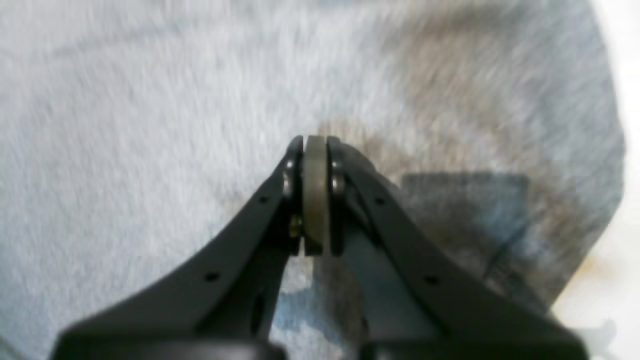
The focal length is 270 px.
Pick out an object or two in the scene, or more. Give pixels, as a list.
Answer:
- t-shirt [150, 100]

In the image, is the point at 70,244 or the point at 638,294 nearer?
the point at 638,294

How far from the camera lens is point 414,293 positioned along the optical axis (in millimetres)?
54

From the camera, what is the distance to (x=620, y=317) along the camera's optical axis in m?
0.09

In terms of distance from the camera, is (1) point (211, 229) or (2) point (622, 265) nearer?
(2) point (622, 265)

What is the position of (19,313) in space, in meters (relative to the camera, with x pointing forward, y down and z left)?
(0.226, 0.113, 0.256)

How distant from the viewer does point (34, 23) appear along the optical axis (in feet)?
0.60

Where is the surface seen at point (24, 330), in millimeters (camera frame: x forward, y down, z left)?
(226, 127, 252)

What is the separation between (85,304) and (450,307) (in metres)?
0.25

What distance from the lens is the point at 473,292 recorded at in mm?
54

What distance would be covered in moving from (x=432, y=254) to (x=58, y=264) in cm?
26.1

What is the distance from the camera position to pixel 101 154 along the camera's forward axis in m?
0.17

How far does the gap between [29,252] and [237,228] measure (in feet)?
0.83

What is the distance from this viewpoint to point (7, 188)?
215mm

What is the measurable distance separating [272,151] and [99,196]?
0.428ft

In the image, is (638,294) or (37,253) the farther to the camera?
(37,253)

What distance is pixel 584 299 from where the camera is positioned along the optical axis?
93mm

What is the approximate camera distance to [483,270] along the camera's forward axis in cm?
10.5
